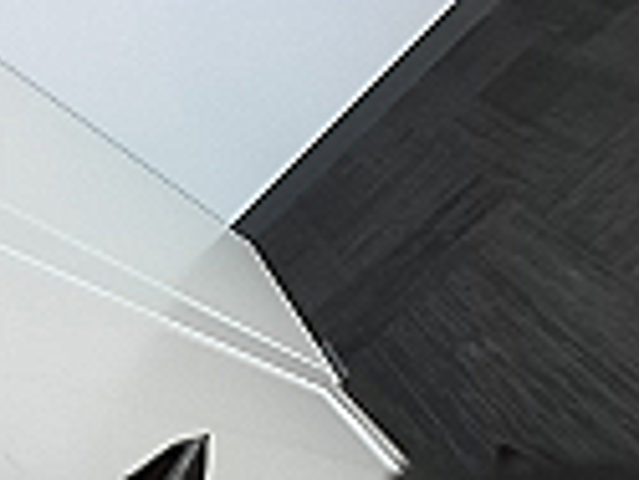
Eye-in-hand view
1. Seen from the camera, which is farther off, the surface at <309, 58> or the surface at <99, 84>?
The surface at <309, 58> is further away.
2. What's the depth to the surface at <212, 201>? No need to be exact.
106 centimeters.
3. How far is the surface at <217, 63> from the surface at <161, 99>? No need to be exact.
That's roughly 14 centimeters.
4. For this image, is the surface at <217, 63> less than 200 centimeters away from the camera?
Yep
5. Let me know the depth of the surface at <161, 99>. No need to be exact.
Close to 90 centimeters.
